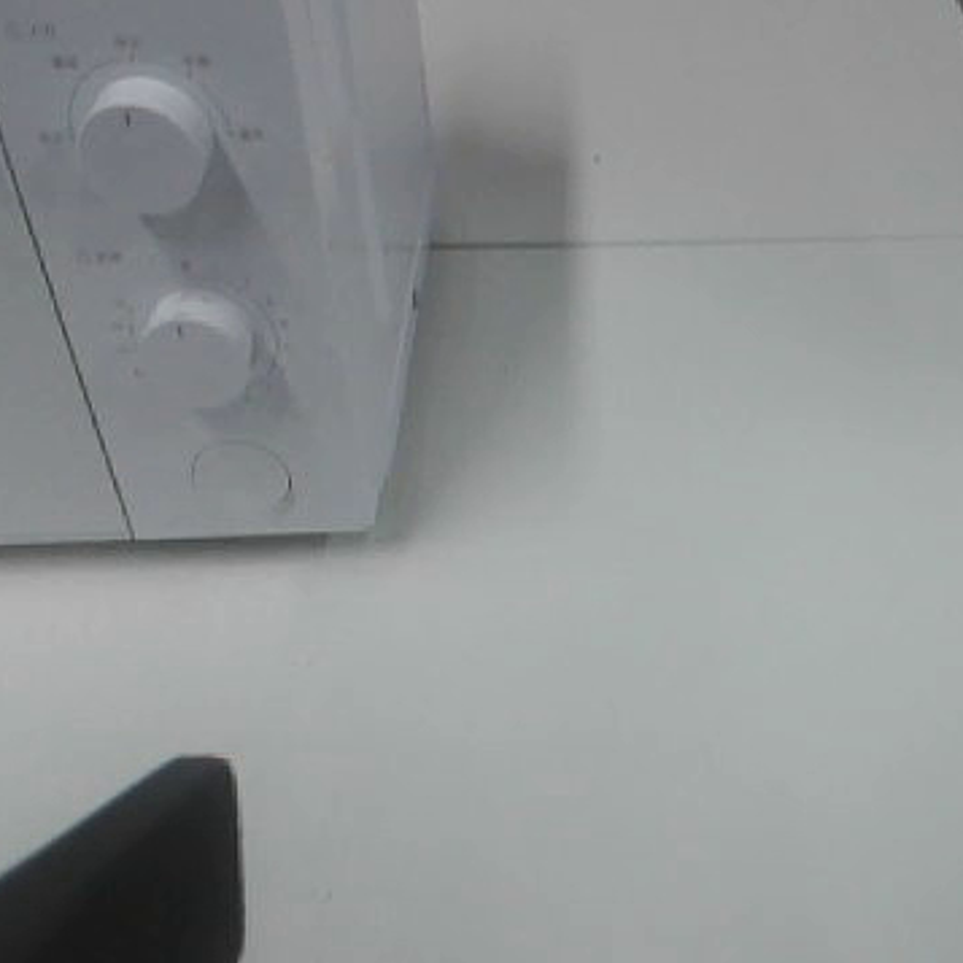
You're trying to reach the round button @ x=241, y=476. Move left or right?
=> Left.
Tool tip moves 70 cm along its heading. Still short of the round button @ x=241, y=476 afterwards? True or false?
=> False.
